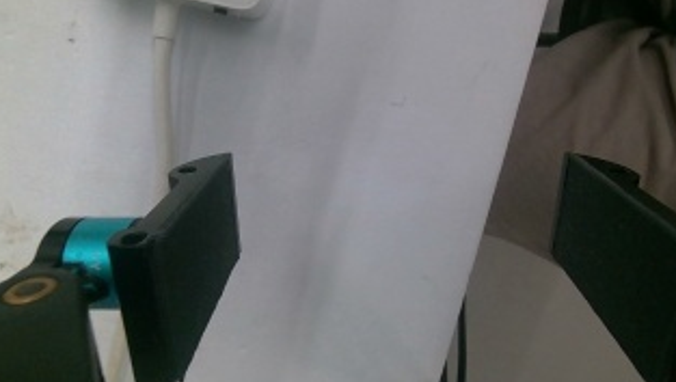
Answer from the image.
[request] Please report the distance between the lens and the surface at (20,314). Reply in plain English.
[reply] Roughly 63 mm.
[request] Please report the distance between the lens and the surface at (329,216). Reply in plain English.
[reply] Roughly 246 mm.
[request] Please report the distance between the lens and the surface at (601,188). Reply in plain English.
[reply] Roughly 92 mm.
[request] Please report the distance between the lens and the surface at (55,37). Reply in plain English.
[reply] Roughly 222 mm.
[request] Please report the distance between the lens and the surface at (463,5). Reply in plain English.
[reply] Roughly 223 mm.
